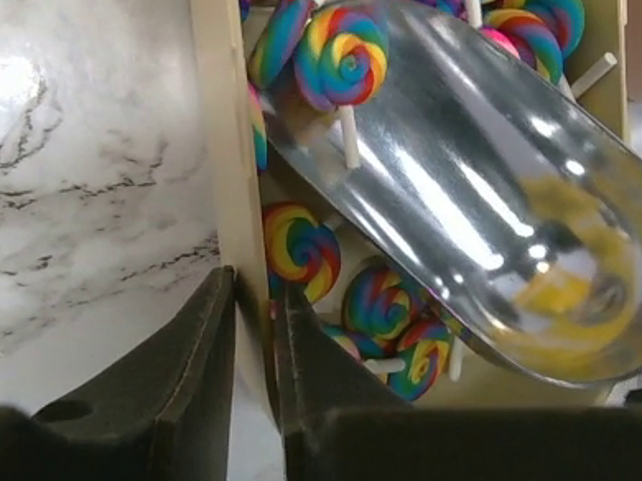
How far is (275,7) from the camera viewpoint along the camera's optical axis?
14.6 cm

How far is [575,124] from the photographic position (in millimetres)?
142

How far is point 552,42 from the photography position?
0.503ft

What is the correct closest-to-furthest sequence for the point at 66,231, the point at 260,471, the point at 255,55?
the point at 255,55 < the point at 66,231 < the point at 260,471

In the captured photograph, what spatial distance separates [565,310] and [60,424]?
115 millimetres

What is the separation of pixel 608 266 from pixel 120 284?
118 millimetres

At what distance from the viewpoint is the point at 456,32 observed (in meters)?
0.137

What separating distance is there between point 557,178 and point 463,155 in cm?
2.2

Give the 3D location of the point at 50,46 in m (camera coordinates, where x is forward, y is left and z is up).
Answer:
(0.151, 0.066, 0.047)

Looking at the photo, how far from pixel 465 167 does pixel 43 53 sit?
0.340ft

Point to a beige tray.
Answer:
(203, 61)

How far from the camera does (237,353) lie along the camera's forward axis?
0.156m

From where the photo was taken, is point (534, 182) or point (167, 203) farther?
point (167, 203)

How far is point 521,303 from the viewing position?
0.485 feet

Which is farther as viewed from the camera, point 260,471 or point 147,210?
point 260,471

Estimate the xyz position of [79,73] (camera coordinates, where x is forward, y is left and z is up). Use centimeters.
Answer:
(15.5, 6.0, 4.1)

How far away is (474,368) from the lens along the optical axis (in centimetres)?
18.3

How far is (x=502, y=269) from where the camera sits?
148 millimetres
